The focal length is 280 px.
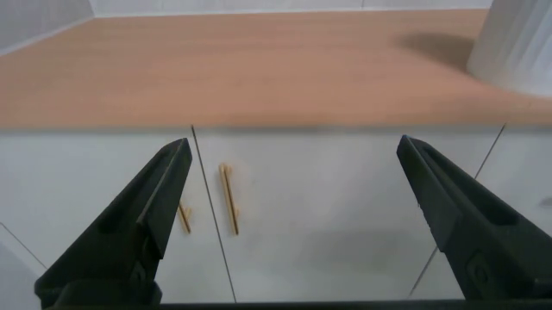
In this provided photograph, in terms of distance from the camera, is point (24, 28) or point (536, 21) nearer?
point (536, 21)

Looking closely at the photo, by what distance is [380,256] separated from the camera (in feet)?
1.85

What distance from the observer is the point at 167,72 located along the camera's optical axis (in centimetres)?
45.9

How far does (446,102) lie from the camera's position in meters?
0.35

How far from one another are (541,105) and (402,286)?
48.7 centimetres

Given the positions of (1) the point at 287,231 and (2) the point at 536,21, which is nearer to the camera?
(2) the point at 536,21

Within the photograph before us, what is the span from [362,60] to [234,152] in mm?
277

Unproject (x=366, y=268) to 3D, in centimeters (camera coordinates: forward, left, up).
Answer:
(60.4, -19.8, -23.9)

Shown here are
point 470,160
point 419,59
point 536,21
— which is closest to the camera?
point 536,21

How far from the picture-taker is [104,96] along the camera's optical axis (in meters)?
0.40

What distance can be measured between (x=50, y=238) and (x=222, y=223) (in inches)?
13.96

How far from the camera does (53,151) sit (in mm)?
389

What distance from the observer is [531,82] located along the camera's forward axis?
34.4cm

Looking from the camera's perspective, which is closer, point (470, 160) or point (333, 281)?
point (470, 160)

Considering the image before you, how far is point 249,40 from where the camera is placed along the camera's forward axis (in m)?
0.59

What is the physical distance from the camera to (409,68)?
1.458 ft

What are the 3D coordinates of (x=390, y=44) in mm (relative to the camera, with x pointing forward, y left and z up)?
(546, -227, 222)

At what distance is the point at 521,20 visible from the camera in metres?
0.33

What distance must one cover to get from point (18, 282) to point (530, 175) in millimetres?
969

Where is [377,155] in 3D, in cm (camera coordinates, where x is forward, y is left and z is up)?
(37.9, -13.9, 0.3)

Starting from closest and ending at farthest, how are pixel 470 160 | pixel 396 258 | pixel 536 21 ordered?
pixel 536 21
pixel 470 160
pixel 396 258

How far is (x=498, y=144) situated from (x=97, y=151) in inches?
21.26

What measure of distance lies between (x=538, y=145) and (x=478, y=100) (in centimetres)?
10.5
